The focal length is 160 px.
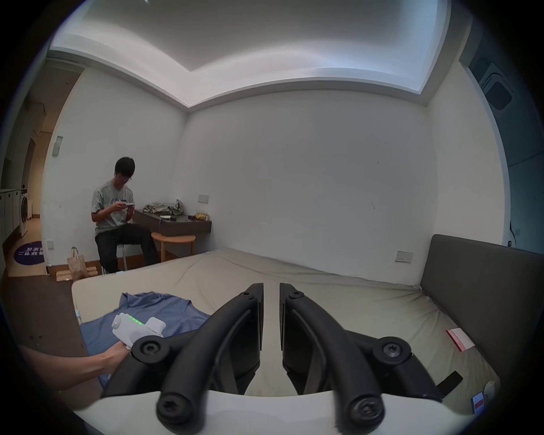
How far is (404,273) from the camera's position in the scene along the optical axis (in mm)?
1062

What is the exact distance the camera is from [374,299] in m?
0.844

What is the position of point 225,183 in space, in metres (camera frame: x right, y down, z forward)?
(-0.514, -0.384, 1.720)

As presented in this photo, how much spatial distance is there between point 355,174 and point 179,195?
7.119 feet

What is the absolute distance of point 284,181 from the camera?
1.478 metres

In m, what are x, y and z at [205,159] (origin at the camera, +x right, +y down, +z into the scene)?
(-0.845, -0.740, 1.850)

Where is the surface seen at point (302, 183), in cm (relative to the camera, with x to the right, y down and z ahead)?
(27.2, -31.1, 141.8)

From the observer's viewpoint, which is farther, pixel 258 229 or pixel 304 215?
pixel 258 229

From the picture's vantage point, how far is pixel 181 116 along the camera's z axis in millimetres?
1938

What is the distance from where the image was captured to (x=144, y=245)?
3.860ft

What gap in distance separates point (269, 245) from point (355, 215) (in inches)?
32.74

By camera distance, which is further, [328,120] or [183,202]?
[183,202]

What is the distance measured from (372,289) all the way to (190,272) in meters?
1.304

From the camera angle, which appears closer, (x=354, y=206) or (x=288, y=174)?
(x=354, y=206)

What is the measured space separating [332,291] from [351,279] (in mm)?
344

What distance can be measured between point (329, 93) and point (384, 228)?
1.458 m

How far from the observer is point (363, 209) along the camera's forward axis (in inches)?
48.31

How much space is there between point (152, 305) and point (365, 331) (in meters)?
0.972

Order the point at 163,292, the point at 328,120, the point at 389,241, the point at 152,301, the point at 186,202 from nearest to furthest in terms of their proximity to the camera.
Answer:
the point at 152,301 < the point at 163,292 < the point at 389,241 < the point at 328,120 < the point at 186,202

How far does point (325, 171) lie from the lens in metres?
1.342

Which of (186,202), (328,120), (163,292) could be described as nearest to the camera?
(163,292)

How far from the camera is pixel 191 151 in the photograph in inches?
77.35

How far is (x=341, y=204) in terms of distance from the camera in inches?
50.98
